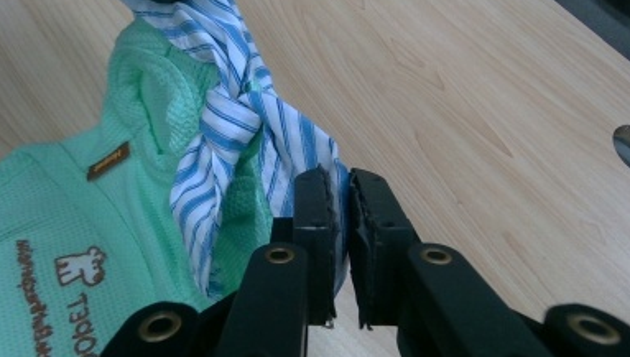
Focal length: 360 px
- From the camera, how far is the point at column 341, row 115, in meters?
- 0.255 meters
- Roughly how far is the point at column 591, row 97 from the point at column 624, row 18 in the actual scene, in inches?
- 52.4 inches
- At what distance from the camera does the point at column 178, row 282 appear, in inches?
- 7.4 inches
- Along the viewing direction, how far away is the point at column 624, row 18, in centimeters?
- 123.3 centimeters
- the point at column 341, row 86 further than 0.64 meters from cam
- No
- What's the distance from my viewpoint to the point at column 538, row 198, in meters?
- 0.252 meters
